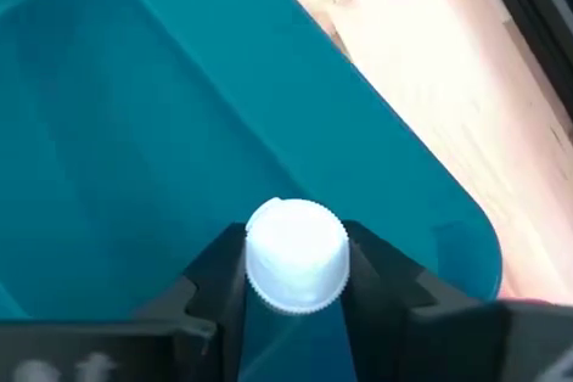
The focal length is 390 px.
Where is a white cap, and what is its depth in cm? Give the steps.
Location: (297, 251)
Edge pixels: (297, 200), (297, 313)
Apparent span = 313 - 200 = 113 px
Real span: about 2.6 cm
Distance from the camera = focal length * real span / apparent span = 390 * 2.6 / 113 = 9.0 cm
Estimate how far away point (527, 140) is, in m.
0.200
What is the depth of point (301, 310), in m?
0.090
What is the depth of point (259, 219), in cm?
9.6
